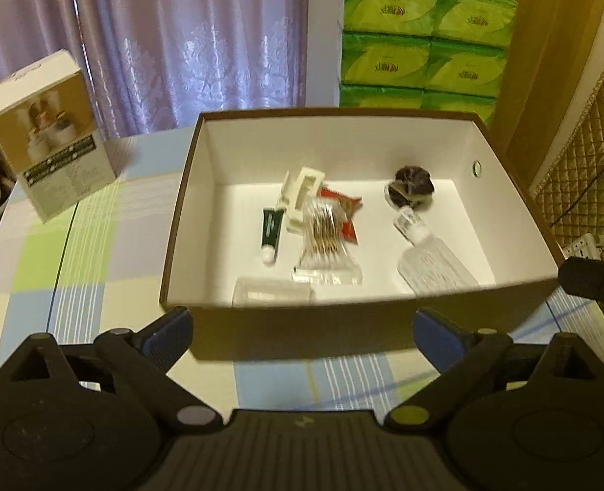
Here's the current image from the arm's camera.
The photo places the dark scrunchie @ column 412, row 186 at a depth of 0.43 metres.
The depth of the small bottle @ column 412, row 226 is 0.42 metres.
The camera is separated from the green tube @ column 271, row 231 by 0.42 metres.
